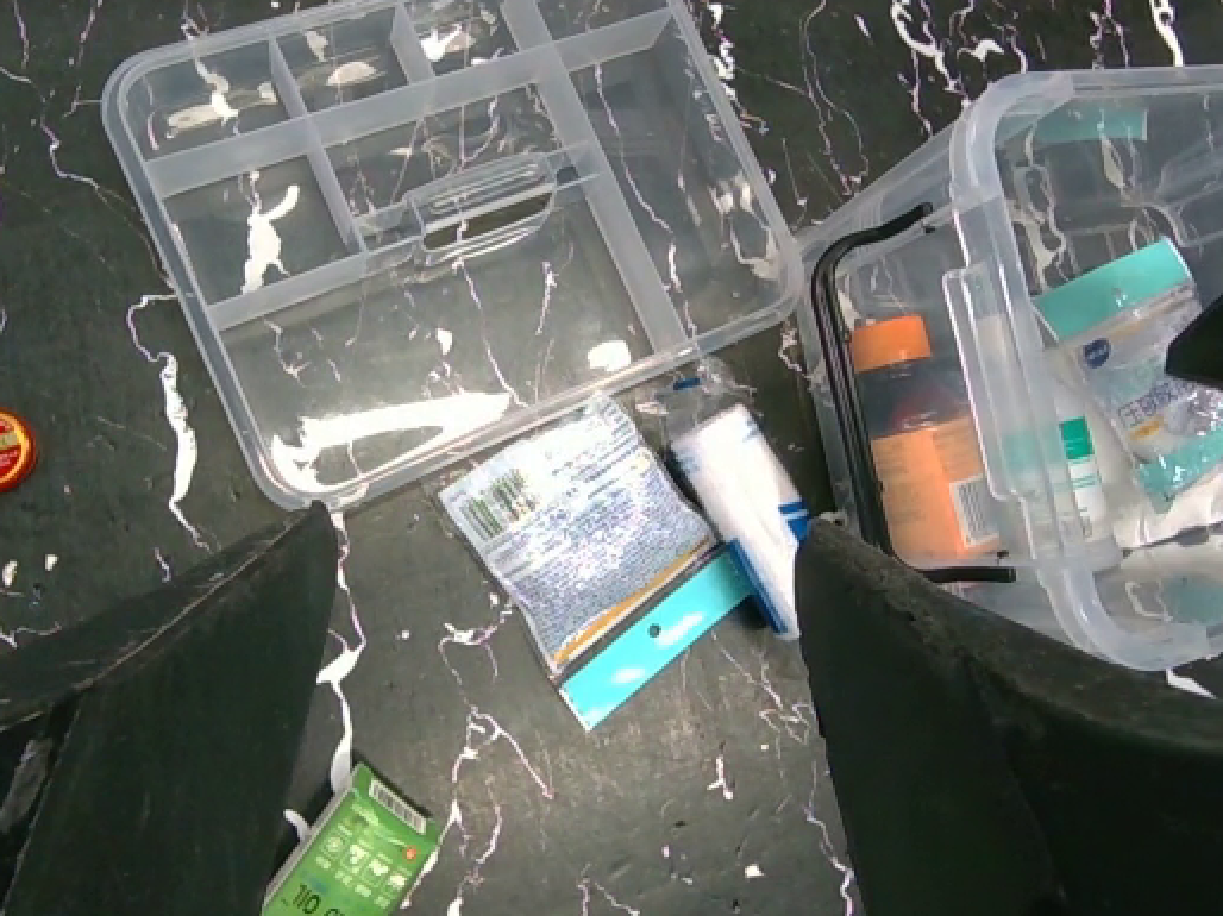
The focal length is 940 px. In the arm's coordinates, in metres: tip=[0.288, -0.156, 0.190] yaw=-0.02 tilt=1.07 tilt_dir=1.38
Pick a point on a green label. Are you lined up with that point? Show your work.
Green label: at (346, 879)
Going straight down, the gripper lands at: (422, 565)
Offset right in the picture ≈ -0.023 m
Offset up in the picture ≈ -0.092 m
Picture right, in the arm's axes = (cos(yaw), sin(yaw)) = (cos(-0.02), sin(-0.02)) = (1.000, -0.020)
Picture up, in the arm's axes = (-sin(yaw), cos(yaw)) = (0.020, 1.000)
Move = offset right × picture right + offset up × picture up = -0.023 × (1.000, -0.020) + (-0.092) × (0.020, 1.000) = (-0.025, -0.092) m
Goal = tip + move = (0.288, -0.156) + (-0.025, -0.092) = (0.263, -0.248) m
Length of the move = √((-0.025)² + (-0.092)²) = 0.095 m
Lined up (within 0.02 m)? 0.095 ≥ 0.02, so no
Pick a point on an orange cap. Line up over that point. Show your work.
Orange cap: at (898, 339)
Going straight down, the gripper lands at: (422, 565)
Offset right in the picture ≈ 0.160 m
Offset up in the picture ≈ 0.079 m
Picture right, in the arm's axes = (cos(yaw), sin(yaw)) = (cos(-0.02), sin(-0.02)) = (1.000, -0.020)
Picture up, in the arm's axes = (-sin(yaw), cos(yaw)) = (0.020, 1.000)
Move = offset right × picture right + offset up × picture up = 0.160 × (1.000, -0.020) + 0.079 × (0.020, 1.000) = (0.162, 0.076) m
Goal = tip + move = (0.288, -0.156) + (0.162, 0.076) = (0.450, -0.080) m
Length of the move = √(0.162² + 0.076²) = 0.179 m
Lined up to begin with (within 0.02 m)? 0.179 ≥ 0.02, so no
